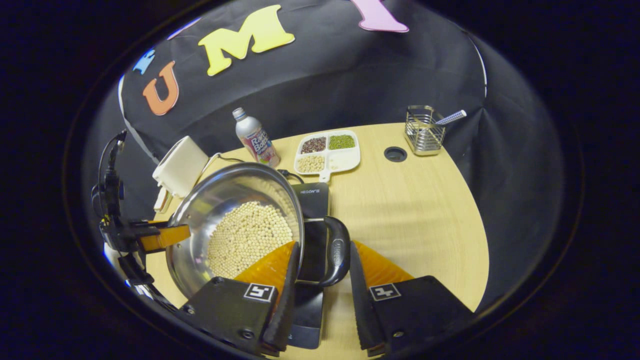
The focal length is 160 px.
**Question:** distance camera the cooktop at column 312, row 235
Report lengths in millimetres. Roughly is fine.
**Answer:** 219

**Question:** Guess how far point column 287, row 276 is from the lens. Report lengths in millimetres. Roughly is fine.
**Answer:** 93

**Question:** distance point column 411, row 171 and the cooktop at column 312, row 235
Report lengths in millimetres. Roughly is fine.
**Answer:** 243

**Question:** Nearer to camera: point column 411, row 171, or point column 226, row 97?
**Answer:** point column 411, row 171

